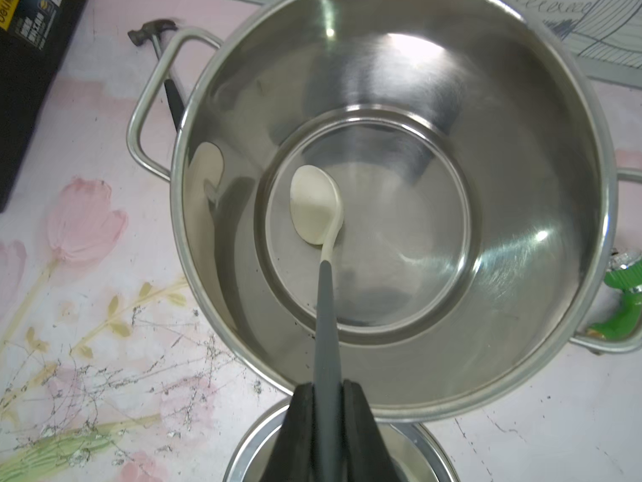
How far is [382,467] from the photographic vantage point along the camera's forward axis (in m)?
0.062

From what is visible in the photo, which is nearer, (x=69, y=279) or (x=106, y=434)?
(x=106, y=434)

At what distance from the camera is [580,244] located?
0.548 feet

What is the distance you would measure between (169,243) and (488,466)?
430 millimetres

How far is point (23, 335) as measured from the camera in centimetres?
36.5

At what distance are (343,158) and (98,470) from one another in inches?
17.58

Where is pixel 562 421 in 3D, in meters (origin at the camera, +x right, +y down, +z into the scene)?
(0.253, 0.176, 0.296)

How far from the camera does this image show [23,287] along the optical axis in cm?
37.2

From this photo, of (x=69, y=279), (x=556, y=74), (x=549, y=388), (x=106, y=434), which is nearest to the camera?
(x=556, y=74)

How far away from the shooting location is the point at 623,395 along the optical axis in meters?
0.293

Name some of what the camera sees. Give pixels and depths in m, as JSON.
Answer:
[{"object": "green nozzle", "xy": [634, 287], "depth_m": 0.276}, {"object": "steel pot", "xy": [516, 163], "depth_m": 0.233}, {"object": "spoon", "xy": [315, 204], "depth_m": 0.289}]

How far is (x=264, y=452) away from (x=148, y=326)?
19.4 centimetres

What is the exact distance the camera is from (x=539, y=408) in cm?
29.9

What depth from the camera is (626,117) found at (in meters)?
0.321

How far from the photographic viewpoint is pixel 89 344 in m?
0.355

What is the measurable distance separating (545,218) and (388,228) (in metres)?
0.152

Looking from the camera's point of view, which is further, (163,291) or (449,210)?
(163,291)

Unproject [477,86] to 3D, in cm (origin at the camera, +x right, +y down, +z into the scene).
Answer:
(12.8, -11.8, 22.9)
